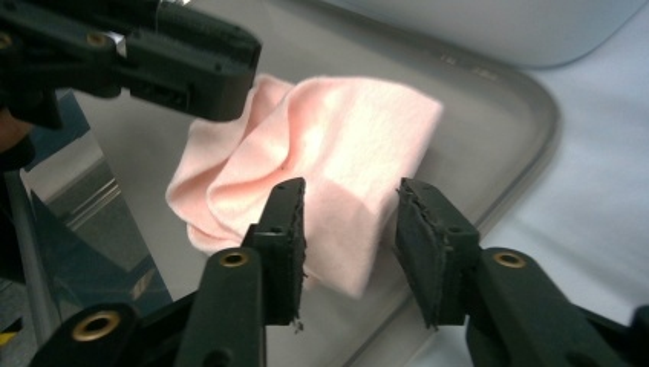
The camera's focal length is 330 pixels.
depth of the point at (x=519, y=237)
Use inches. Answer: 4.6in
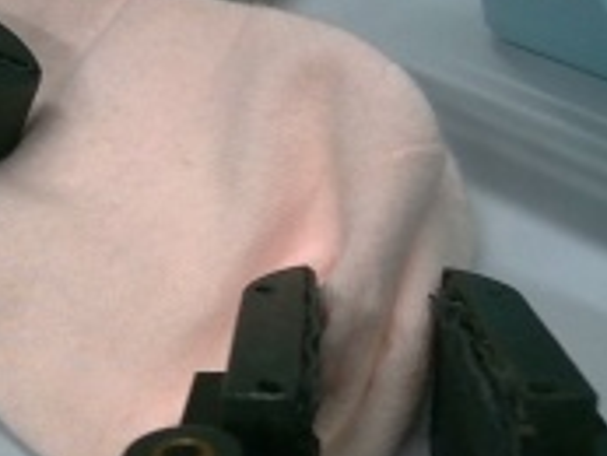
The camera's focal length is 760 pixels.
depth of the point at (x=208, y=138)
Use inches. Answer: 4.8in
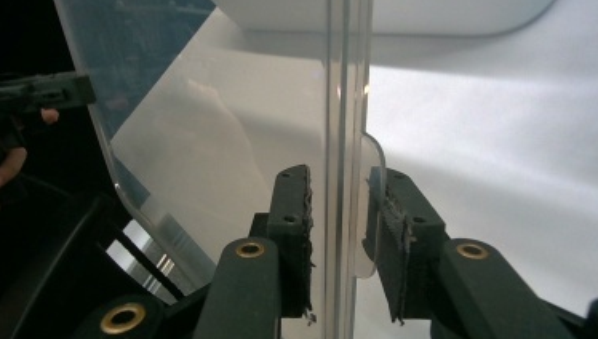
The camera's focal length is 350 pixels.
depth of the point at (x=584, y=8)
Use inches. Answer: 6.3in
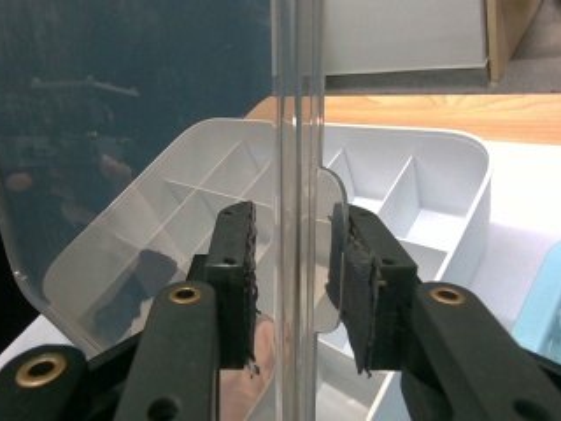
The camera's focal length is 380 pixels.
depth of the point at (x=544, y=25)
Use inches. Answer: 56.6in
